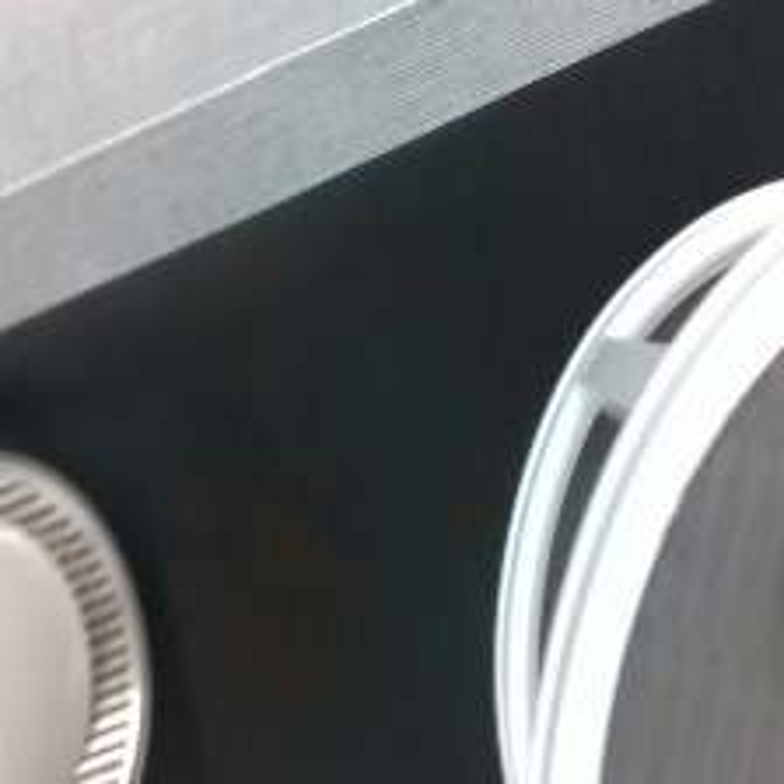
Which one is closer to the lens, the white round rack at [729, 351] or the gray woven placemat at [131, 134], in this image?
the white round rack

